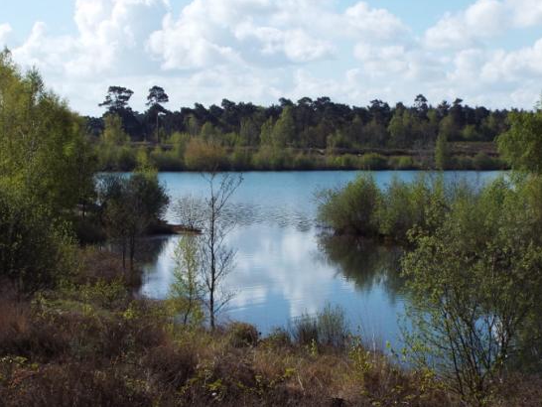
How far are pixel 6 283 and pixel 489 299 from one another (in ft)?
33.3

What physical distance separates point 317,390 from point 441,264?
3801 millimetres

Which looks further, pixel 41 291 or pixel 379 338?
pixel 379 338

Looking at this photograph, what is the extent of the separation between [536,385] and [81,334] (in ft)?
22.3

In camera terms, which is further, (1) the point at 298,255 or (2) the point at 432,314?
(1) the point at 298,255

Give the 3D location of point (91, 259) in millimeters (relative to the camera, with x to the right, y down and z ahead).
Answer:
(-8637, 2706, 32551)

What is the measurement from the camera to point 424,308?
1181cm

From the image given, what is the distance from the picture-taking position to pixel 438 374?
12222 mm

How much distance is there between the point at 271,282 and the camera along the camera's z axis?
31755 millimetres

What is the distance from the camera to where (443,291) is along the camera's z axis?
11.5 m

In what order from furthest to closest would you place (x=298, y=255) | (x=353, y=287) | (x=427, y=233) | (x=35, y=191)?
(x=298, y=255)
(x=353, y=287)
(x=35, y=191)
(x=427, y=233)

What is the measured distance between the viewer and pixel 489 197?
1524 inches

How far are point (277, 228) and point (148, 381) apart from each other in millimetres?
43784

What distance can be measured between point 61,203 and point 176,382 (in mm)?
32044

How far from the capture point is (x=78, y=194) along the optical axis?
141 feet

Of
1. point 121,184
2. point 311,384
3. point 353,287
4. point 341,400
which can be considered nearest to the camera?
point 341,400

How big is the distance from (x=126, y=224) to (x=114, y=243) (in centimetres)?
782

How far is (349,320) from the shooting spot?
23.4 metres

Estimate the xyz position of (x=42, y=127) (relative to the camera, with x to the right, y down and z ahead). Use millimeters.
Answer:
(-12279, -4073, 36305)

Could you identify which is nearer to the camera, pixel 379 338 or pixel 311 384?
pixel 311 384

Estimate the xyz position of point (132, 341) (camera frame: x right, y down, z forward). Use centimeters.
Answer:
(-197, 197, 961)

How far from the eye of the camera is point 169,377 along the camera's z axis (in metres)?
8.47

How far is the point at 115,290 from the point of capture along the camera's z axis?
64.3ft
